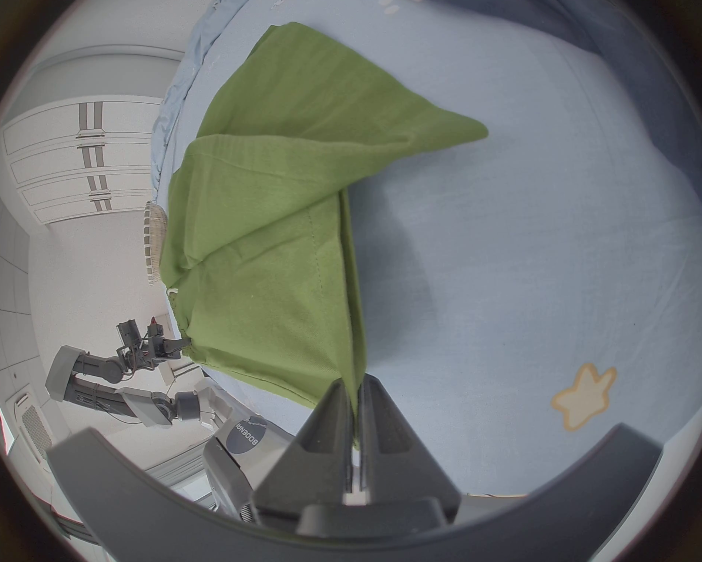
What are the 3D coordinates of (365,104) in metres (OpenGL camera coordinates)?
(0.007, 0.084, -0.071)

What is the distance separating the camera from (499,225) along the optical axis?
2.38 inches

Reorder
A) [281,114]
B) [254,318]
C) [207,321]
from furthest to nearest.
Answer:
[207,321], [254,318], [281,114]

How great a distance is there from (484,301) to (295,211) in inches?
3.94

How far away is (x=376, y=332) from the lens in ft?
0.33

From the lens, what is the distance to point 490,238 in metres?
0.06

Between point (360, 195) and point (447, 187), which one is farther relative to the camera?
point (360, 195)

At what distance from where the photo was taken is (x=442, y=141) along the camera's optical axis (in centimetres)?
6.1

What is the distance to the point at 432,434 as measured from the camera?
3.48 inches

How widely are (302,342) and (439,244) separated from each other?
9.3 cm

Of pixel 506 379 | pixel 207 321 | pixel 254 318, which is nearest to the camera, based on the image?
pixel 506 379

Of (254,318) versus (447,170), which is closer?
(447,170)

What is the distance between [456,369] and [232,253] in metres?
0.18

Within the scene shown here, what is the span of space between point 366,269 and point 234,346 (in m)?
0.16

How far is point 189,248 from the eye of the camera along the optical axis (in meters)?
0.18

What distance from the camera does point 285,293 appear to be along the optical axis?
115mm

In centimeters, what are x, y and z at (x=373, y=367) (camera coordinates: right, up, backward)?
(1.3, -4.9, -10.4)

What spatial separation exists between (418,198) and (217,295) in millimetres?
203

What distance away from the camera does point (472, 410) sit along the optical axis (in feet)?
0.24

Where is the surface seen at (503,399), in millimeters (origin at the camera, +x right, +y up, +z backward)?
(71, -55, -65)

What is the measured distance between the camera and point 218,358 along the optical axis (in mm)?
209

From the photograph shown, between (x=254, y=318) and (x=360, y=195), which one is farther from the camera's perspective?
(x=254, y=318)

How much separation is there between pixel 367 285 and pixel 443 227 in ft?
0.15
